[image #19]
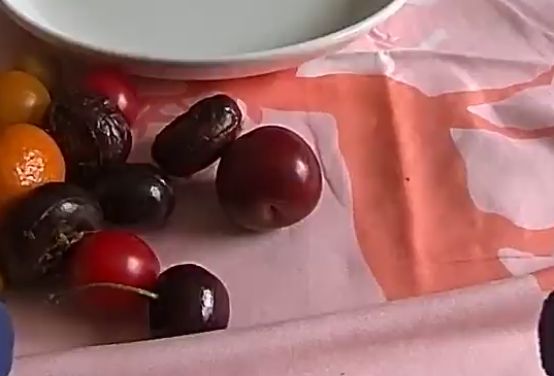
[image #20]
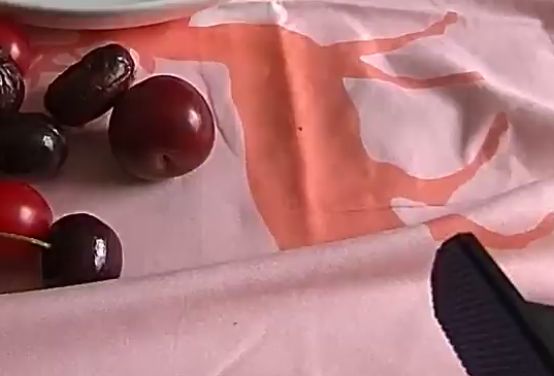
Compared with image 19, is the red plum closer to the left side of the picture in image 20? Yes.
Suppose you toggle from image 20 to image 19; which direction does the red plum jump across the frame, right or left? Right.
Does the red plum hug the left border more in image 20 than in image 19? Yes.
